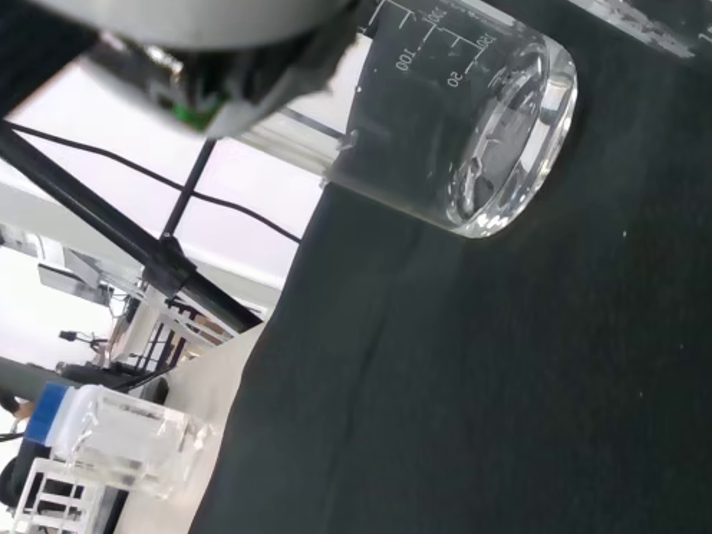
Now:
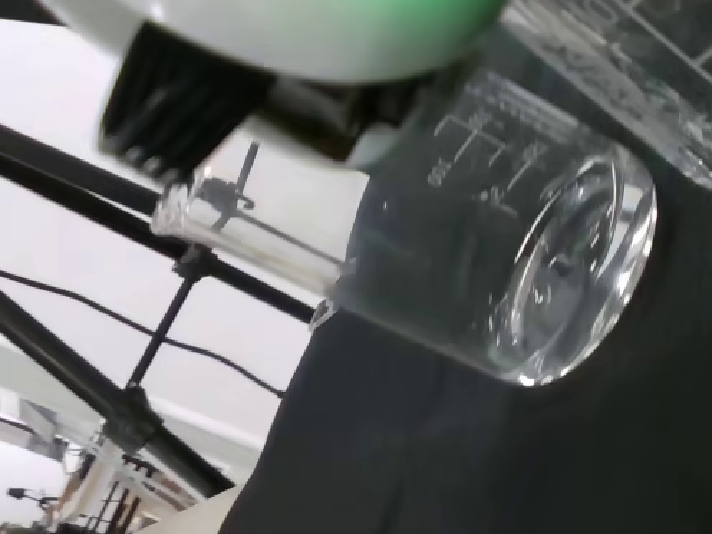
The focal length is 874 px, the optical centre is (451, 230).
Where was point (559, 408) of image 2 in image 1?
[497, 254]
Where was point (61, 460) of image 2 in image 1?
[107, 304]
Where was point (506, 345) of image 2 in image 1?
[459, 205]
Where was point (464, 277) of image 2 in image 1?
[426, 149]
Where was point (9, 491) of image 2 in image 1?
[61, 334]
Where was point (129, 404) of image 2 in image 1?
[165, 252]
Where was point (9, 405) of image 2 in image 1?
[53, 254]
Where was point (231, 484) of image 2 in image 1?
[259, 321]
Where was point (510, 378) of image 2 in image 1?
[460, 232]
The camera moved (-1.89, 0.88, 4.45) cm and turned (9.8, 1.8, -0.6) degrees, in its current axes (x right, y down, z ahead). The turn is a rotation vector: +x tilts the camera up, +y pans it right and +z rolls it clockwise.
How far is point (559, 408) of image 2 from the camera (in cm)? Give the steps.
Match in image 1: (497, 254)
Lens distortion: small
Without the rotation = (497, 254) rotated by (-9.8, -1.8, 0.6) degrees = (469, 406)
Parallax in x = 469 − 559 = -90 px
Pixels from centre = 469 − 451 = 18 px
Depth = (focal length × move right − pixels from centre × move ahead) / parallax = (874 × (-1.89) − 18 × 4.45) / (-90) = (-1651.86 − 80.1) / (-90) = -1731.96 / (-90) = 19.2 cm
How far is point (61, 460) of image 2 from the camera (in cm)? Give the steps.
Match in image 1: (107, 304)
Lens distortion: small
Without the rotation = (107, 304) rotated by (-9.8, -1.8, 0.6) degrees = (62, 456)
Parallax in y = 456 − 460 = -4 px, too small to triangulate
Depth ≈ 414.5 cm
